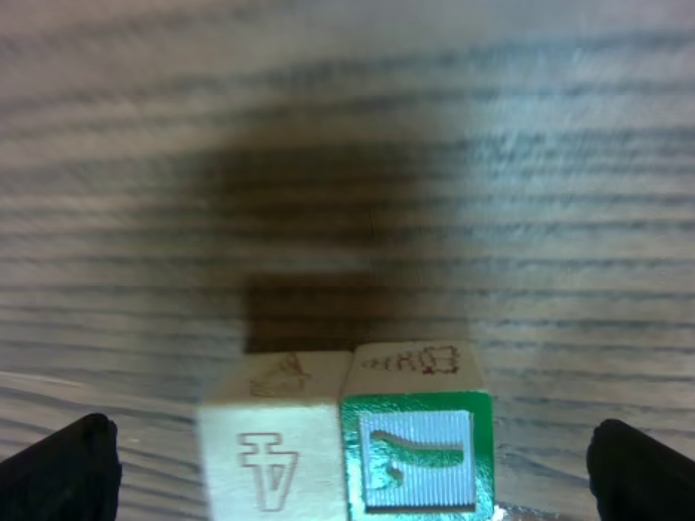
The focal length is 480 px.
**Question:** How close are the fingertips to the cube at pixel [268, 417], distance-wise? I need it in cm. Tell me briefly.
**Answer:** I'd put it at 2.1 centimetres.

